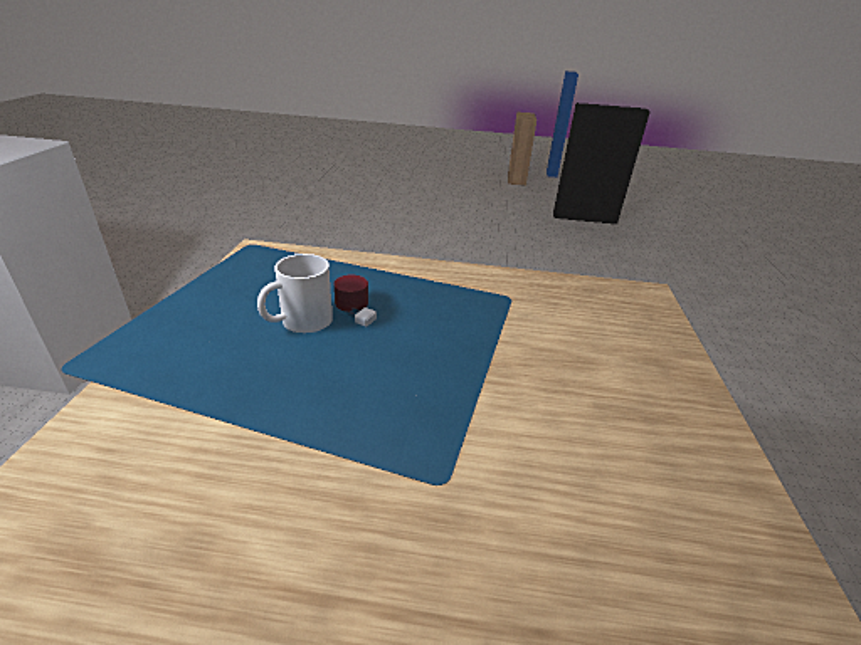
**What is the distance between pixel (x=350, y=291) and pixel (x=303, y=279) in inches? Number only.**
3.7

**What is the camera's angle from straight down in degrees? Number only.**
56

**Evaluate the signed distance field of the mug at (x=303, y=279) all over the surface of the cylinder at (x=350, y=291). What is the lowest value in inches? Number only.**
0.6

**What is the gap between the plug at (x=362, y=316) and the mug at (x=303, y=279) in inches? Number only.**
0.9

